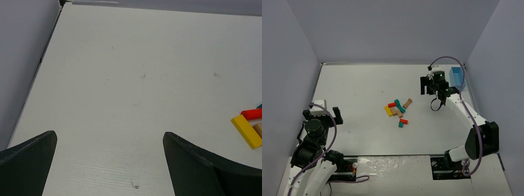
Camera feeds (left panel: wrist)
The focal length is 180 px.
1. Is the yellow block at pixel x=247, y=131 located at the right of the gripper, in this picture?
Yes
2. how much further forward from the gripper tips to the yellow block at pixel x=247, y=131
Around 14.0 centimetres forward.
